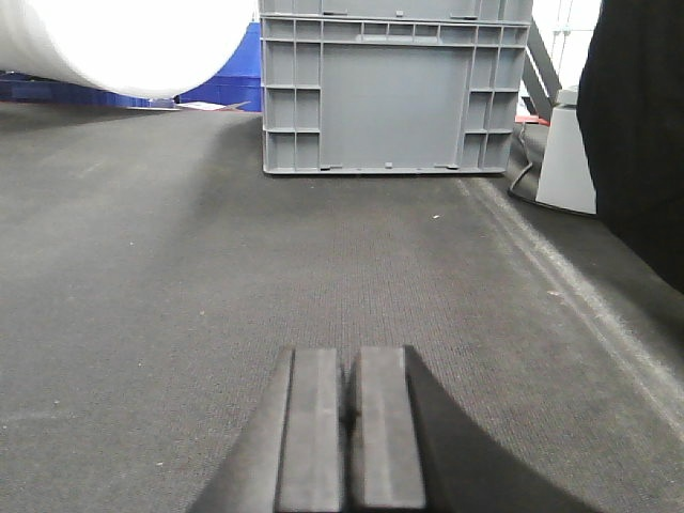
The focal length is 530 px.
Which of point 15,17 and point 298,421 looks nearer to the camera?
point 298,421

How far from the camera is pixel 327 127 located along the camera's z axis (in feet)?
2.626

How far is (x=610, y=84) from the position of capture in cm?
45.0

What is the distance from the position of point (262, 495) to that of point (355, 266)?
18.37 inches

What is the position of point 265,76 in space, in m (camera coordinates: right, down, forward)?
(-0.110, -0.232, 0.759)

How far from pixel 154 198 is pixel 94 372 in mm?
392

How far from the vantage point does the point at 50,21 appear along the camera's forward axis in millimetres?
1030

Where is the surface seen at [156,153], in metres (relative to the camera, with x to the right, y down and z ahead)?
(-0.326, -0.149, 0.933)

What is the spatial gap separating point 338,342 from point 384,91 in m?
0.491

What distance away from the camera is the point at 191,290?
1.575 feet

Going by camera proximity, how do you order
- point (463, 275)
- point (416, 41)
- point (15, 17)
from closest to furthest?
point (463, 275)
point (416, 41)
point (15, 17)

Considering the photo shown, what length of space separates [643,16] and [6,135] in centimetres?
107.7

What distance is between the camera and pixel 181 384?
1.171 ft

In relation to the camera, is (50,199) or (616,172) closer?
(616,172)

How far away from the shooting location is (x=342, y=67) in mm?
772

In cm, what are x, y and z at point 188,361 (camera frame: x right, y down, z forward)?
(-11.0, 8.8, 38.0)

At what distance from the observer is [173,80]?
4.078ft

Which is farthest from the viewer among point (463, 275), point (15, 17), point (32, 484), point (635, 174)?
point (15, 17)

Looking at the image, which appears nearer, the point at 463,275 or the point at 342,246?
the point at 463,275

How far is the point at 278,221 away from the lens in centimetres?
64.9

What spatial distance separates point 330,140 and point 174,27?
24.30 inches

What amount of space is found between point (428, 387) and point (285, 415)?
0.083ft

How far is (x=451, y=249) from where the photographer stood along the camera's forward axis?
1.907 feet
